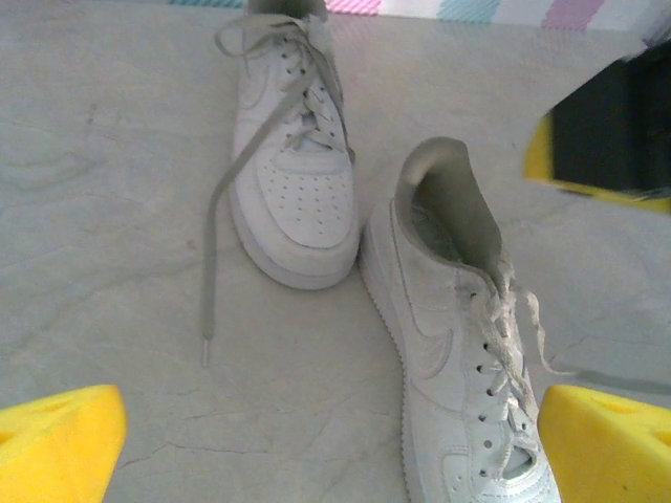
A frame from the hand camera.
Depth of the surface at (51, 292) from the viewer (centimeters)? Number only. 27.9
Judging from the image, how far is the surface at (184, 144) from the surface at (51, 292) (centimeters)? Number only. 16.4
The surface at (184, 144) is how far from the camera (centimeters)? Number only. 36.8
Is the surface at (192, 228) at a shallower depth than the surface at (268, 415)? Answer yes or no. No.
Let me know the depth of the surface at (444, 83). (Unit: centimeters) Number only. 49.2
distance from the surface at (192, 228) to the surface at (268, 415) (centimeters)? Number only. 15.4
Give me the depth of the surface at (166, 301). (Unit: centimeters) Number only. 29.2
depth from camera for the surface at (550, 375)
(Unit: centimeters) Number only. 32.0
